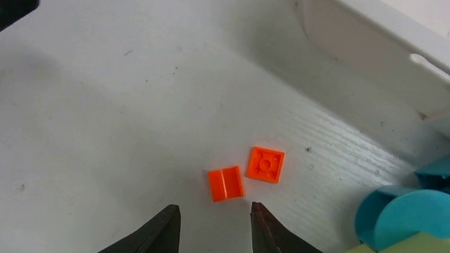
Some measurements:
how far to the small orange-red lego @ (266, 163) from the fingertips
about 3.5 centimetres
